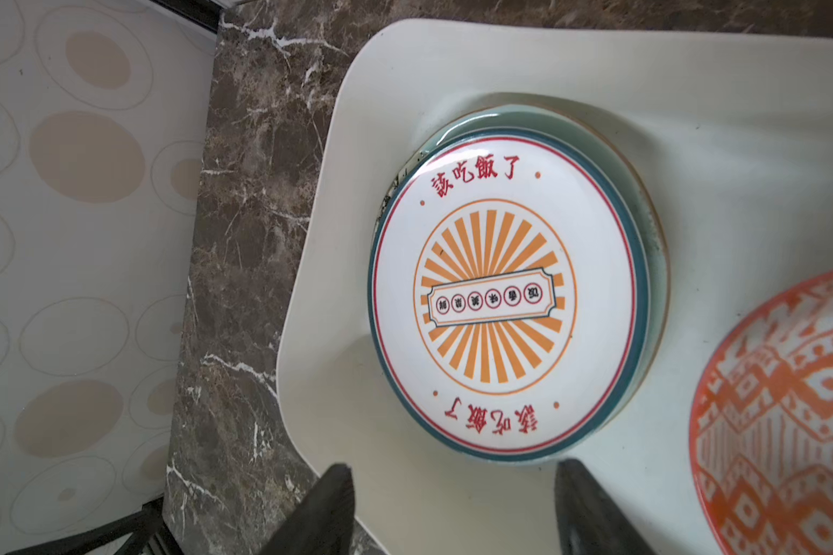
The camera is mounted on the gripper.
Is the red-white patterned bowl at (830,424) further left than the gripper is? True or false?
false
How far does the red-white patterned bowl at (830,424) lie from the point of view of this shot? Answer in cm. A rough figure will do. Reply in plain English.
The camera is 13 cm from the red-white patterned bowl at (830,424).
